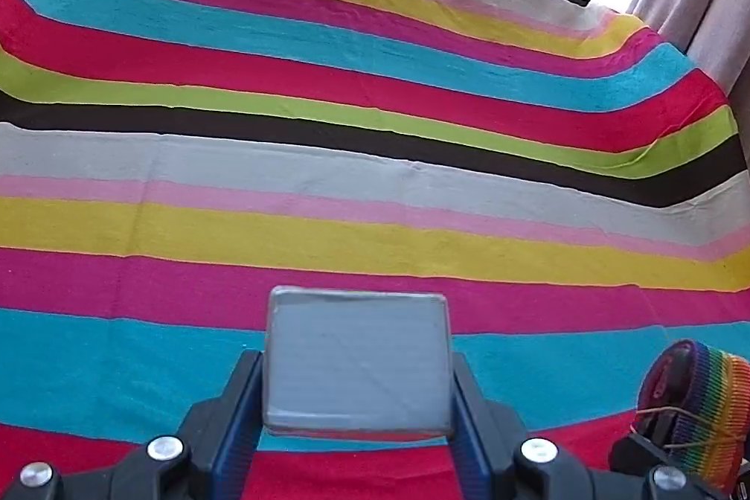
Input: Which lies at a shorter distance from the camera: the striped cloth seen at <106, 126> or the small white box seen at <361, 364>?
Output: The small white box.
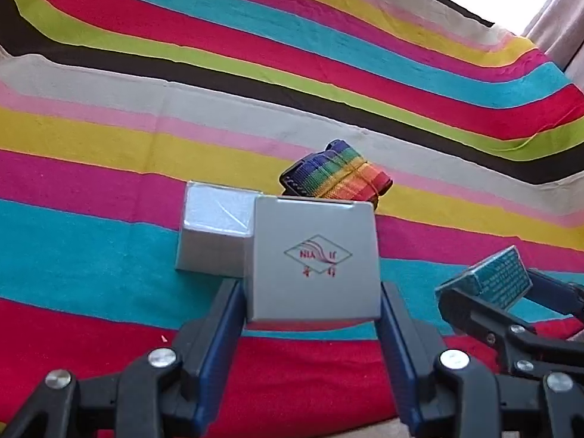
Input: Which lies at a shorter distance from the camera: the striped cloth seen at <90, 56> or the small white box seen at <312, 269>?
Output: The small white box.
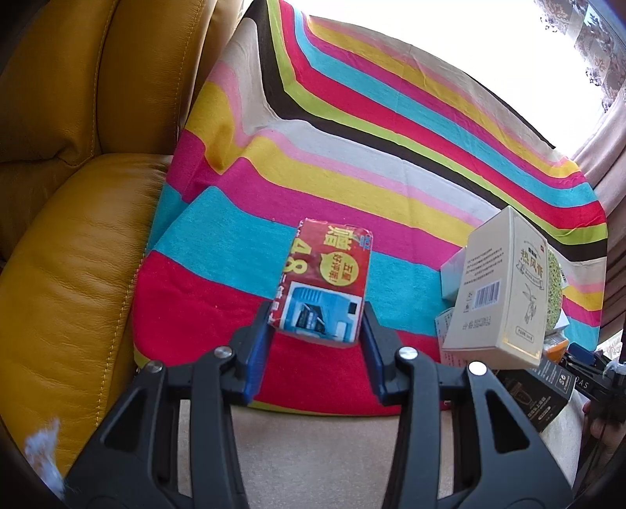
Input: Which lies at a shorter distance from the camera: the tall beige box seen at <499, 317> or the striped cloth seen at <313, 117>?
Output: The tall beige box.
